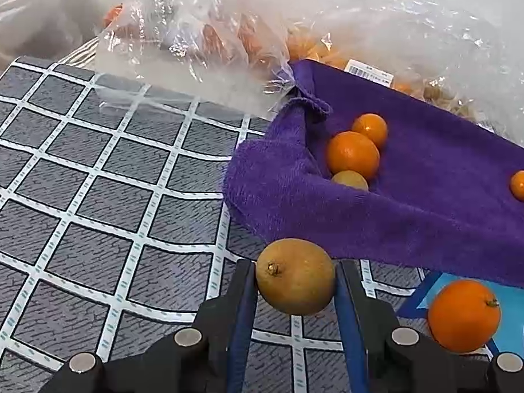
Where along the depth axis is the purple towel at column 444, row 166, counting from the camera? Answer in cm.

32.7

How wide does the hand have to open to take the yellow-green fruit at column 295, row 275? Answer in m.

0.025

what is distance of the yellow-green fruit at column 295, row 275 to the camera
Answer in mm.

107

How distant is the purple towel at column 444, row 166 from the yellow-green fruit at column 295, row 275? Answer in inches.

10.6

